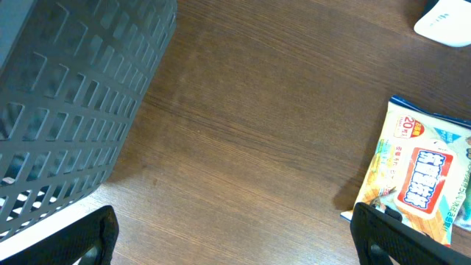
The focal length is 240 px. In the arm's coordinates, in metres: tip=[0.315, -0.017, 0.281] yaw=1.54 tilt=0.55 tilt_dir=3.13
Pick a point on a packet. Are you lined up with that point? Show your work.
Packet: at (414, 185)
Going straight down, the gripper lands at: (236, 170)
Offset right in the image: about 0.270 m
Offset up in the image: about -0.018 m
Image right, in the arm's axes = (cos(yaw), sin(yaw)) = (cos(1.54), sin(1.54)) = (0.031, 1.000)
Image up, in the arm's axes = (-sin(yaw), cos(yaw)) = (-1.000, 0.031)
Move = offset right * image right + offset up * image up = 0.270 * (0.031, 1.000) + (-0.018) * (-1.000, 0.031) = (0.026, 0.269) m
New position = tip + move = (0.315, -0.017) + (0.026, 0.269) = (0.341, 0.252) m
Length of the move = sqrt(0.026^2 + 0.269^2) = 0.270 m
Lined up (within 0.02 m)? 0.270 >= 0.02, so no
